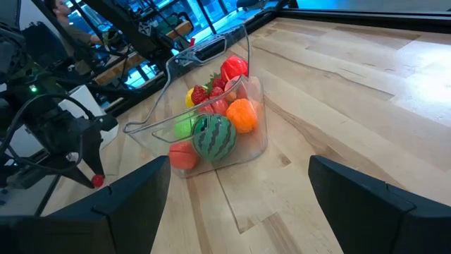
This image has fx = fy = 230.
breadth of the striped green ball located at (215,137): 2.1 inches
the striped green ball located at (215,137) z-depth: 11.3 inches
